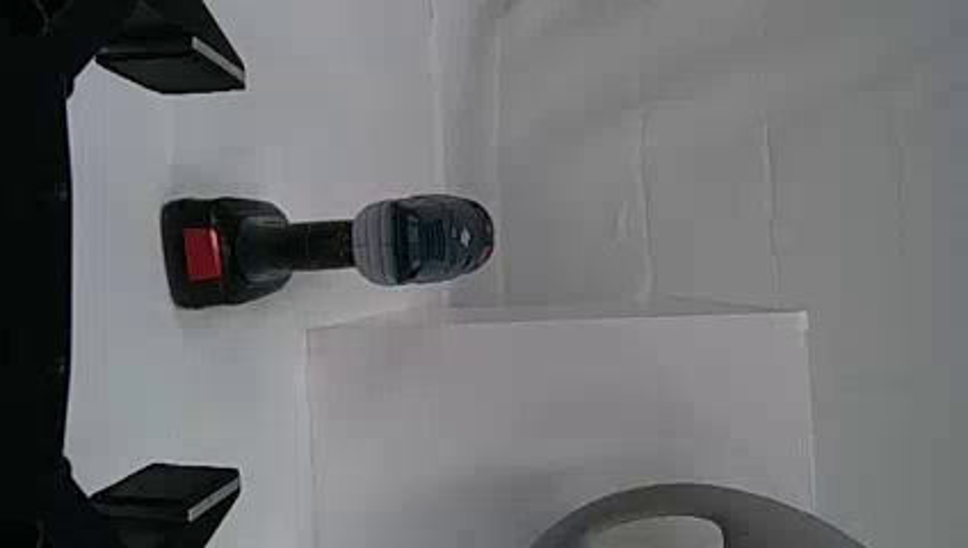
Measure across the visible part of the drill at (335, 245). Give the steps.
Actual span ≈ 18.7 cm
Endpoints: (165, 254), (494, 238)
Apparent span = √((494 − 165)² + (254 − 238)²) = 329 px
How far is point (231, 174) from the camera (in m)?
0.339
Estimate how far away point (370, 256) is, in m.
0.234
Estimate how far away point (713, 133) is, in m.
0.951
